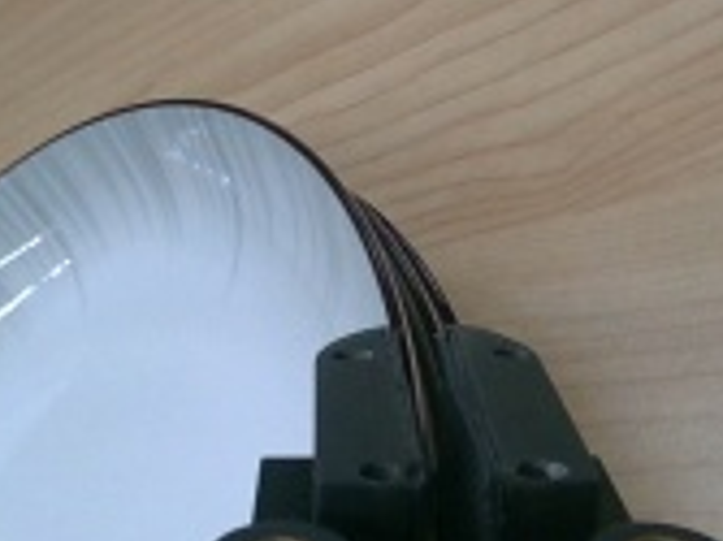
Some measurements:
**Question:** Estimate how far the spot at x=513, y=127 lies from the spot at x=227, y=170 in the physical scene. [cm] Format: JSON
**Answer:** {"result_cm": 5.8}

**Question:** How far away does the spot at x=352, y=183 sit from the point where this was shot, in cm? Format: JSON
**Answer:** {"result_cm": 21.2}

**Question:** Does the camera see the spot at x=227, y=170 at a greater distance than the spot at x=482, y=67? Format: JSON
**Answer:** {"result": false}

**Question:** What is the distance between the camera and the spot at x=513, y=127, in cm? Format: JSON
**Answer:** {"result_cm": 19.1}

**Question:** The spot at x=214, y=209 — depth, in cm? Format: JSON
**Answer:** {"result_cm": 17.8}

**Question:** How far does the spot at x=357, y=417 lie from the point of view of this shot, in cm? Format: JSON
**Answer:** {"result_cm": 8.5}

